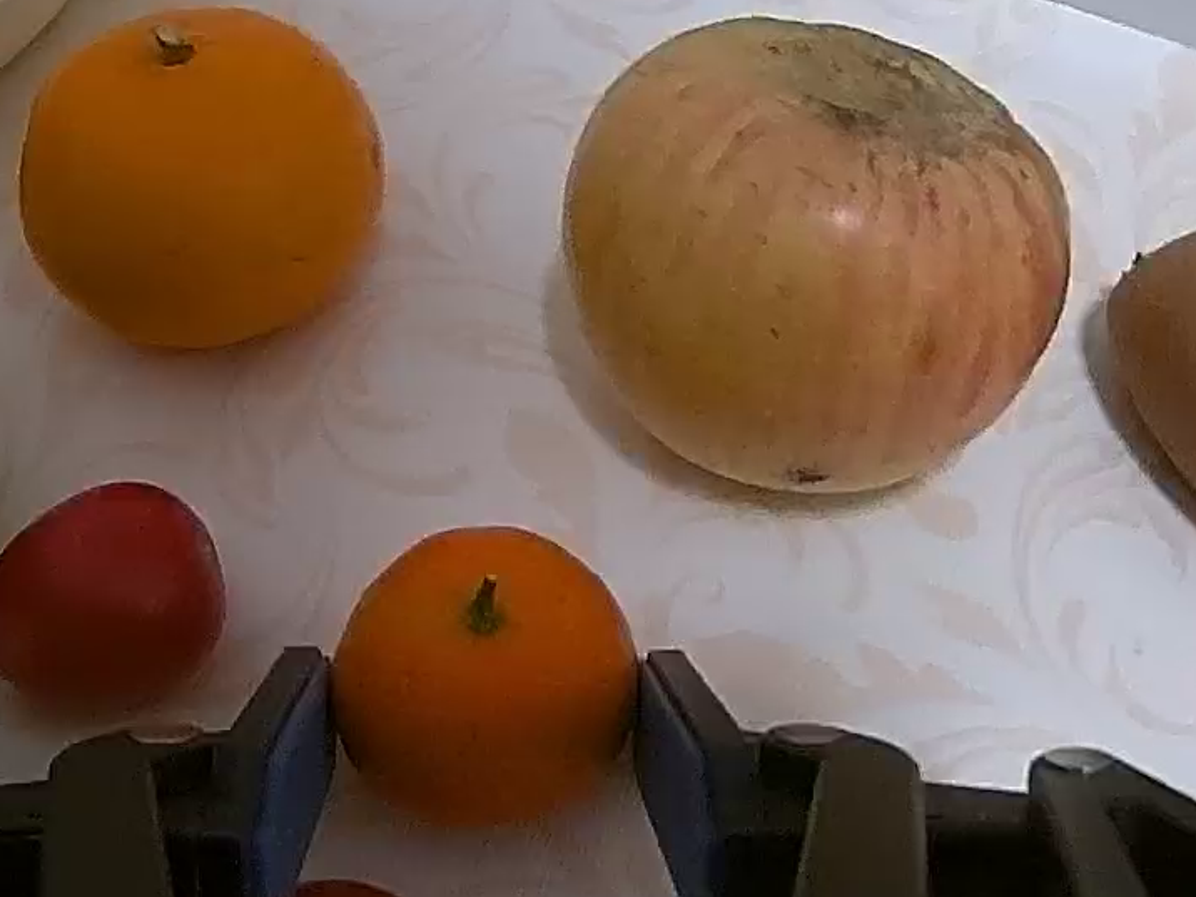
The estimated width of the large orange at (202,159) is 60 mm.
